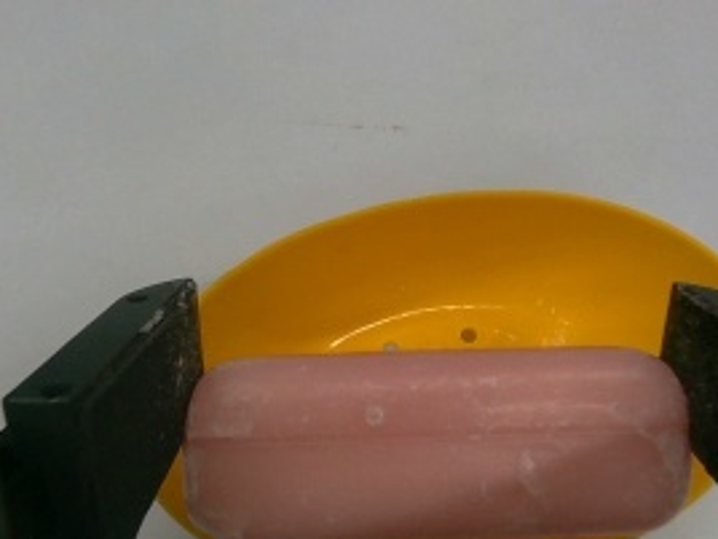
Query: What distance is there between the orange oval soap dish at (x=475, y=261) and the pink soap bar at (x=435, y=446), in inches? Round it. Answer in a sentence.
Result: The distance of the orange oval soap dish at (x=475, y=261) from the pink soap bar at (x=435, y=446) is about 3 in.
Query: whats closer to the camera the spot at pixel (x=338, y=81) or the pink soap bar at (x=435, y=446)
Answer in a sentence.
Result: Of the two, the spot at pixel (x=338, y=81) and the pink soap bar at (x=435, y=446), the one nearest the camera is the pink soap bar at (x=435, y=446).
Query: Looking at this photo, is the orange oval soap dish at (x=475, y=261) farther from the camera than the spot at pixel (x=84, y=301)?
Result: No.
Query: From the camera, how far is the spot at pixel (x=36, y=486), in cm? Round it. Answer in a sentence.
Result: Seen from the camera, the spot at pixel (x=36, y=486) lies at a depth of 6 cm.
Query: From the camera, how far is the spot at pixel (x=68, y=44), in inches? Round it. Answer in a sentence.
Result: Relative to the camera, the spot at pixel (x=68, y=44) sits at a depth of 9 in.
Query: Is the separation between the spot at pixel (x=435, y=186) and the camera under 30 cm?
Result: Yes.
